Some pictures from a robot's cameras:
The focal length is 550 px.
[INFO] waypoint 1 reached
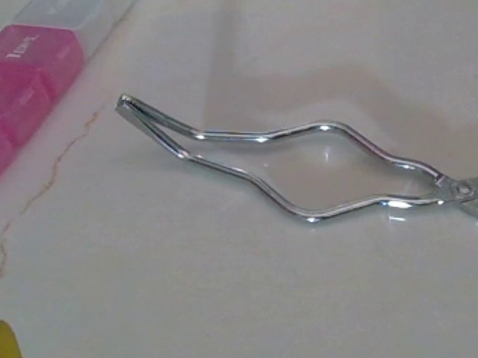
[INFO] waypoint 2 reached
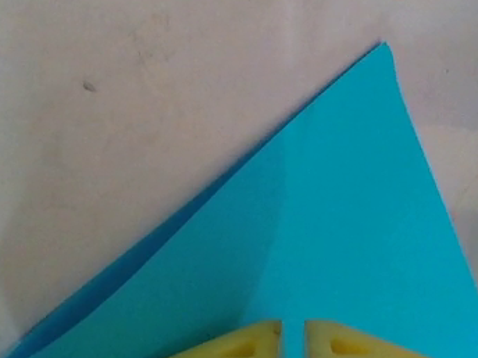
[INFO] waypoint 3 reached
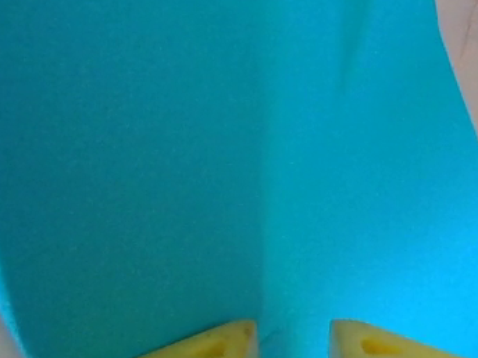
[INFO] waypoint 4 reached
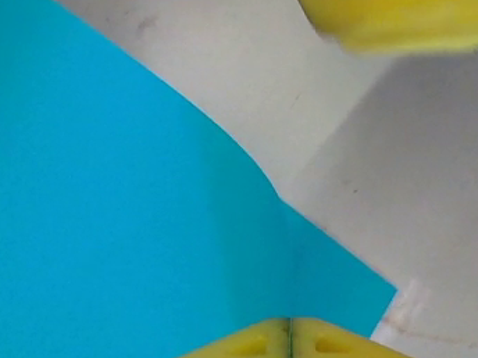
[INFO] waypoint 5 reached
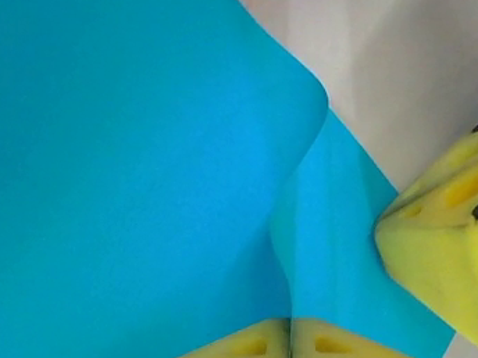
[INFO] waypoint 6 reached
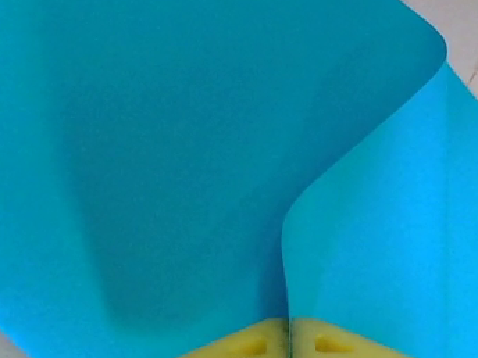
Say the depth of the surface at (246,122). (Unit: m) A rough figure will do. 0.10
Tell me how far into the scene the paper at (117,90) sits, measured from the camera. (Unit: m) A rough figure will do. 0.10
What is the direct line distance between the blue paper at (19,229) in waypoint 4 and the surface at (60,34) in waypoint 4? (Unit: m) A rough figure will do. 0.05
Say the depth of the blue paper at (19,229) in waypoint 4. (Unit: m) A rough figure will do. 0.14
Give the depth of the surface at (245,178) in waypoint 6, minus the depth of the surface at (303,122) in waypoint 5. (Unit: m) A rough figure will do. -0.02
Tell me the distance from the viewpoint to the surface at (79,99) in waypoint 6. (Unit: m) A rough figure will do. 0.10
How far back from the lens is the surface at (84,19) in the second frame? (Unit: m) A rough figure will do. 0.07
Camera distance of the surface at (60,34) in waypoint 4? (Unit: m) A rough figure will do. 0.15
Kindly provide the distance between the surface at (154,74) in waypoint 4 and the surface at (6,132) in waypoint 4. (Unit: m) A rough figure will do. 0.04
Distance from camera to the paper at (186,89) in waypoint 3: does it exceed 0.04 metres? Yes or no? Yes.
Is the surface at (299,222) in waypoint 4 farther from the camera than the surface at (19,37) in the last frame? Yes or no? Yes.
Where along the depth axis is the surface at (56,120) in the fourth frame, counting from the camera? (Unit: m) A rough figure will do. 0.14
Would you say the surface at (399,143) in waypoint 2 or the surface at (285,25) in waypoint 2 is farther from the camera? surface at (399,143) in waypoint 2
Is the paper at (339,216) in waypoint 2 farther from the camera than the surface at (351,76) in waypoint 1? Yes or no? No.
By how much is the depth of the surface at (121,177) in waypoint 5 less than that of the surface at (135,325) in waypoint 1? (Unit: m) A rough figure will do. 0.07
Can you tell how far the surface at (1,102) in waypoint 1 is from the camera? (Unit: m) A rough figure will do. 0.24
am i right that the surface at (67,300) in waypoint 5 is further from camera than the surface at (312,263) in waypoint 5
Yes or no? No.
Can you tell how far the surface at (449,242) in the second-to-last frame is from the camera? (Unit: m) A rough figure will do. 0.10
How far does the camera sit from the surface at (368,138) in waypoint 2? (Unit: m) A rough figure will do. 0.12
